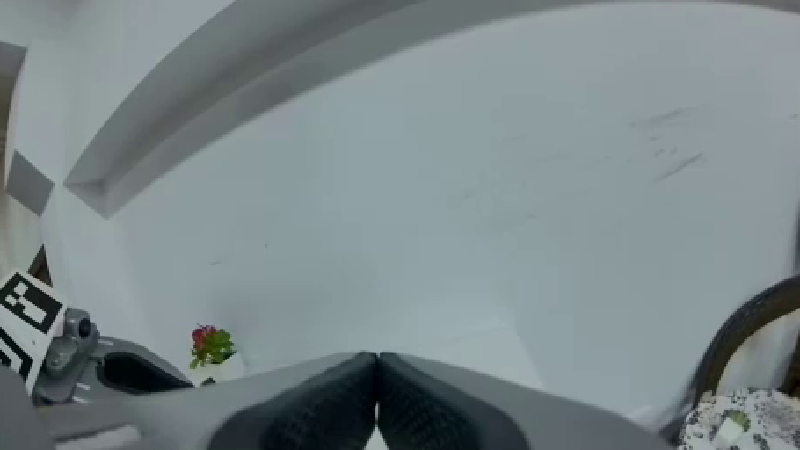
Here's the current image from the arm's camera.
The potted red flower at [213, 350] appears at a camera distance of 52 cm.
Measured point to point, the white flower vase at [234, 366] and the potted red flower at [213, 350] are 7 cm apart.
